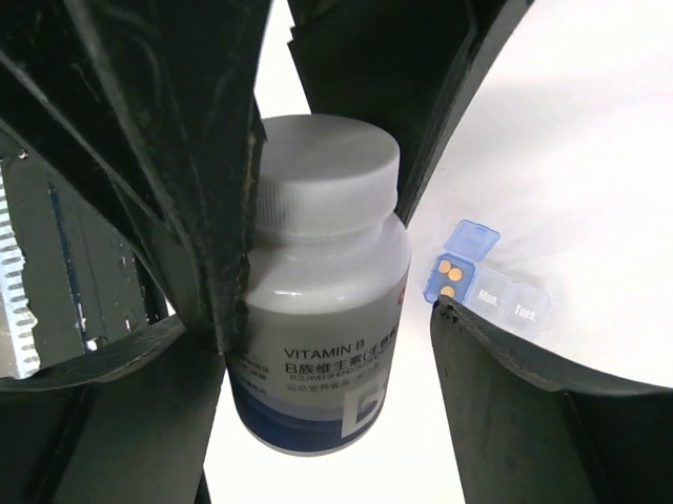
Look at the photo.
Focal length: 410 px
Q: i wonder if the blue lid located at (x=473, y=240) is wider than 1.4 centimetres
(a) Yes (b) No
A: a
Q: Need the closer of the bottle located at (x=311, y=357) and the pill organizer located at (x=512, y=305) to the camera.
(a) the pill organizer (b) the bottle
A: b
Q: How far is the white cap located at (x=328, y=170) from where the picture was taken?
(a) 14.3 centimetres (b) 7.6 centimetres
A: b
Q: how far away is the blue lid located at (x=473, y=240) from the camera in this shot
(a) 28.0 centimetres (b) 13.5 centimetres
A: a
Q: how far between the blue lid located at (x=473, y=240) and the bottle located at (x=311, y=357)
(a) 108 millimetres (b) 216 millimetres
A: b
